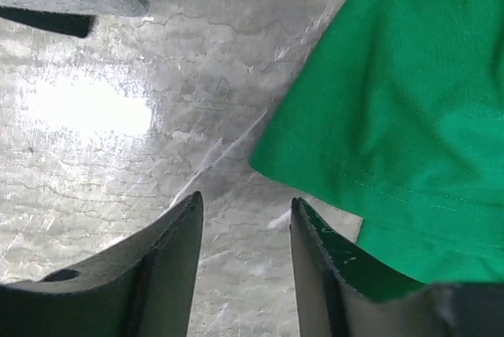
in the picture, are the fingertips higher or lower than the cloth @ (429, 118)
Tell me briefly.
In the picture, the fingertips appear lower than the cloth @ (429, 118).
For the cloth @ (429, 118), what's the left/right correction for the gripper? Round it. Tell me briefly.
The off-center distance of the cloth @ (429, 118) from the gripper centerline is 7 cm right.
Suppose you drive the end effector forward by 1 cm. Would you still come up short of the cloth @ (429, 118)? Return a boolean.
true
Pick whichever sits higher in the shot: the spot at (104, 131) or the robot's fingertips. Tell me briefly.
The spot at (104, 131) is higher in the shot.
